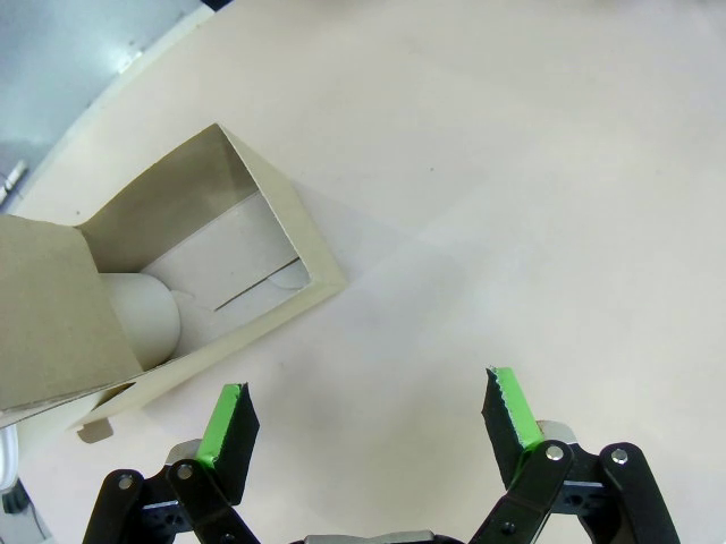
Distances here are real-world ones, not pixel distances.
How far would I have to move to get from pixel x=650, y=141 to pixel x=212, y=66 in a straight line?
approx. 32.2 cm

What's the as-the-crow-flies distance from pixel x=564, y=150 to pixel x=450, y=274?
approx. 11.0 cm

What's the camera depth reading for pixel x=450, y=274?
approx. 23.5 cm

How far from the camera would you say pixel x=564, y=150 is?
approx. 23.0 cm

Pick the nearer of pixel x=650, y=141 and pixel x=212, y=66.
pixel x=650, y=141

